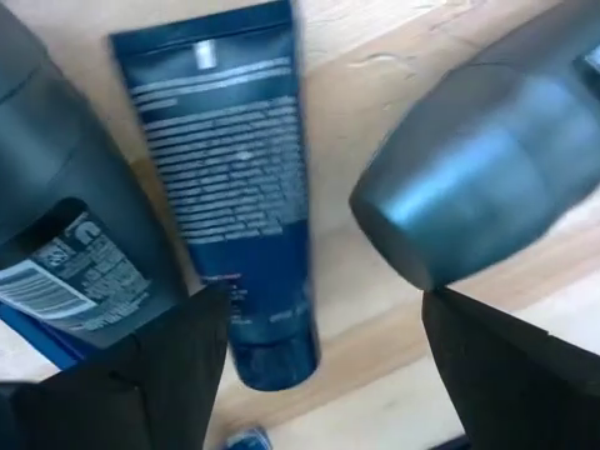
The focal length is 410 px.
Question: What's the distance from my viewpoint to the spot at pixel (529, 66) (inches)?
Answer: 3.5

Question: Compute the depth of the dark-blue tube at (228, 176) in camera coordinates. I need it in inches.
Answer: 3.9

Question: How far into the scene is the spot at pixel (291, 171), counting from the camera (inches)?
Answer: 4.1

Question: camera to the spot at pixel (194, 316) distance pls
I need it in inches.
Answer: 3.2

